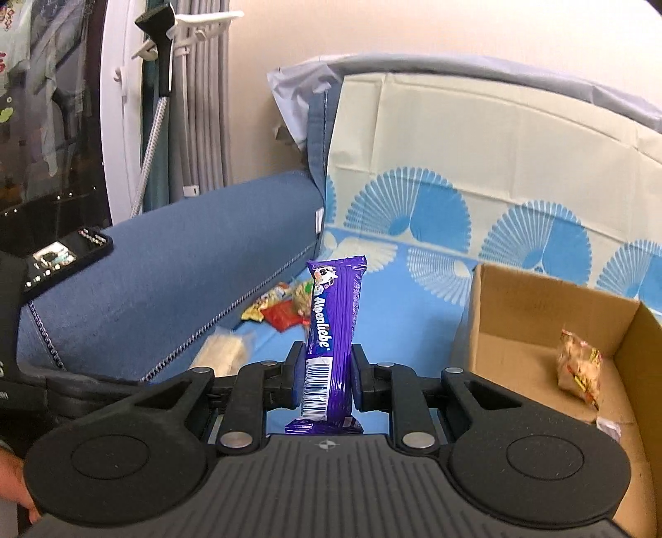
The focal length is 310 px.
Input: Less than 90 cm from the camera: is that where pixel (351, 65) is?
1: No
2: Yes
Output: 2: Yes
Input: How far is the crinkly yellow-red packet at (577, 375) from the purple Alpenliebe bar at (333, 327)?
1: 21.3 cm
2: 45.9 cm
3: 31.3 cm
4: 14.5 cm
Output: 3: 31.3 cm
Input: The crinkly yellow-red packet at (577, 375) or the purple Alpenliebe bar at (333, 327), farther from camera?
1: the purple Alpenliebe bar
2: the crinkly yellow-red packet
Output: 2: the crinkly yellow-red packet
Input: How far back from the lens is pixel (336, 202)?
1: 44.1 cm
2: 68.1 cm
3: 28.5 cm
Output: 2: 68.1 cm
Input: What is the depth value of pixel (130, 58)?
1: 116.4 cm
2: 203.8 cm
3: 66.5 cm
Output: 3: 66.5 cm
